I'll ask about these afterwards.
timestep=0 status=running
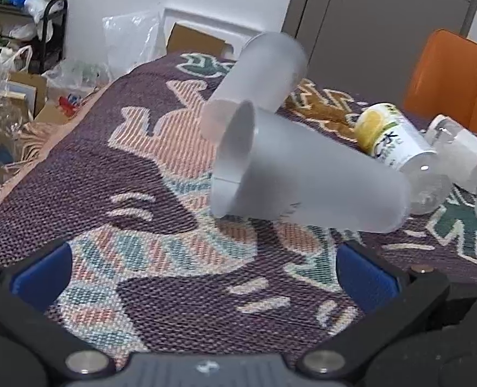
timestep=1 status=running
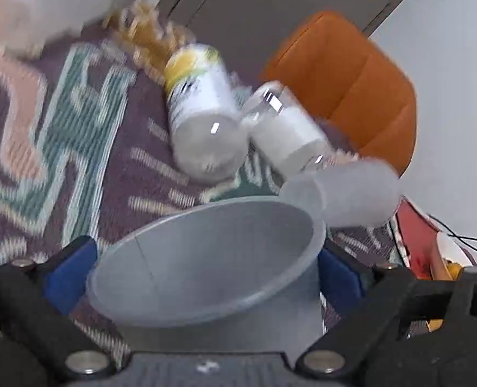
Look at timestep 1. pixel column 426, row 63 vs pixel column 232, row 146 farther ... Pixel column 426, row 63.
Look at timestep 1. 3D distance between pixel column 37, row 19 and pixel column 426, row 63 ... 146.9 centimeters.
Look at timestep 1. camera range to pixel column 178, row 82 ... 35.1 centimeters.
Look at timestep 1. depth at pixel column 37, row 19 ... 27.2 centimeters.
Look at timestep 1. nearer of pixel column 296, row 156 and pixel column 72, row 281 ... Pixel column 72, row 281.
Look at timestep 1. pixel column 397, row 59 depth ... 153.6 centimeters.
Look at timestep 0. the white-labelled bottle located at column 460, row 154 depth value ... 43.3 centimeters.
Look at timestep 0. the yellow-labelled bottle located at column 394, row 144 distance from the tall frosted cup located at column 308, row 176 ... 15.8 centimeters.
